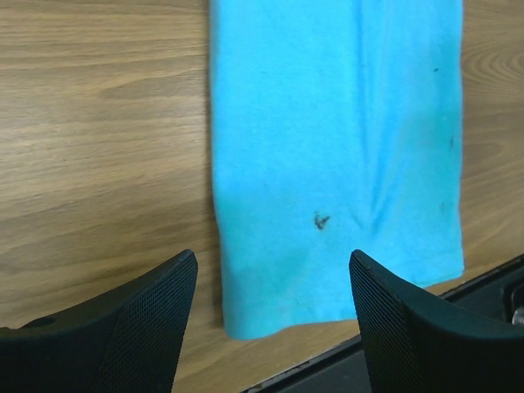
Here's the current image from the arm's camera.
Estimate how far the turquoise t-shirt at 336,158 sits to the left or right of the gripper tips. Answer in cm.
right 4.0
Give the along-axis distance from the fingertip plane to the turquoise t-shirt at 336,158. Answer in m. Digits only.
0.095
